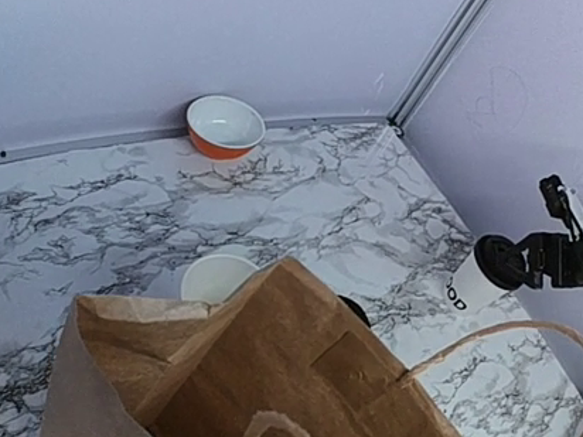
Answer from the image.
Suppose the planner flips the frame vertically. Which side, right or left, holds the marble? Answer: left
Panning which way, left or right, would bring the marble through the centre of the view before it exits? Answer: left
